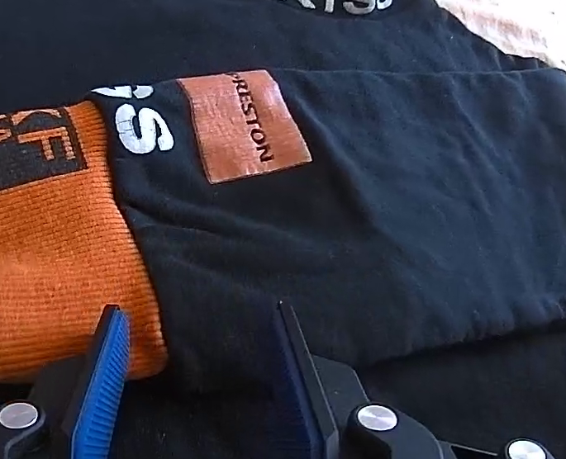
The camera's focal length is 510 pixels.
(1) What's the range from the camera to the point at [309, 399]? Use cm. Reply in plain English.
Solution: I'd estimate 8.6 cm.
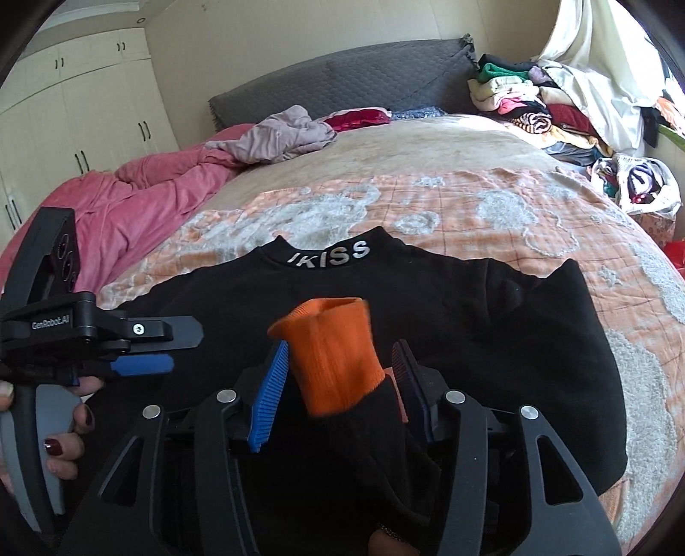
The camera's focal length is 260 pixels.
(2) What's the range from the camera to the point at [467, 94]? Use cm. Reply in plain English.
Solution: I'd estimate 131.6 cm.
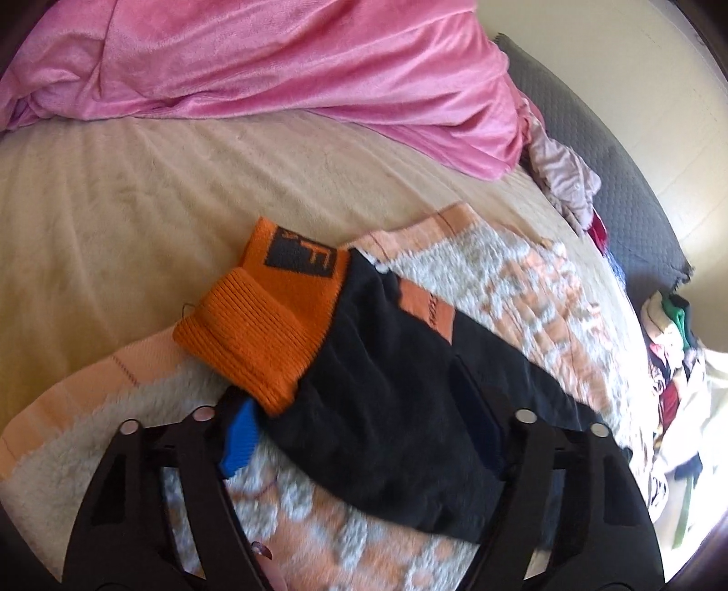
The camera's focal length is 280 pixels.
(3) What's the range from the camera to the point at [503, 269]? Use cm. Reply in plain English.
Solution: I'd estimate 20.5 cm.
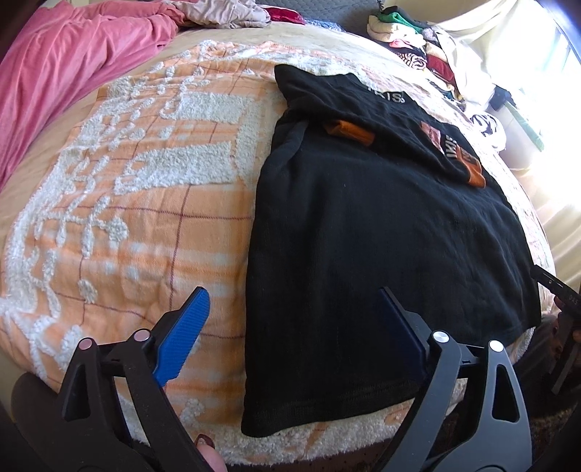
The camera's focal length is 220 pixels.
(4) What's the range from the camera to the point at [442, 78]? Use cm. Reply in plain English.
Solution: I'd estimate 113.7 cm.
